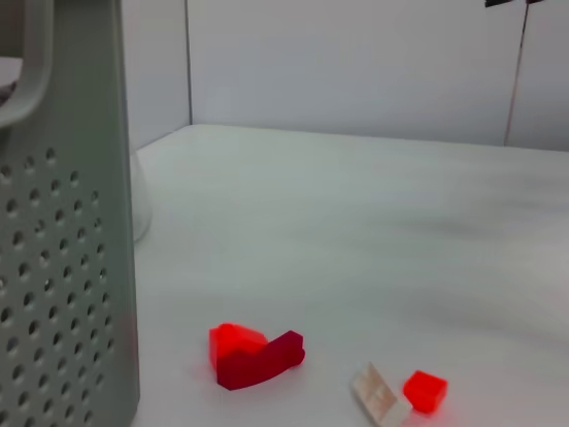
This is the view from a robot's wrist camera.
- dist the whitish block at (380, 394) to the red cube at (425, 390): 2.1 cm
- the whitish block distance to camera: 29.3 cm
- true width of the red cube: 1.9 cm
- the red cube depth value: 29.4 cm
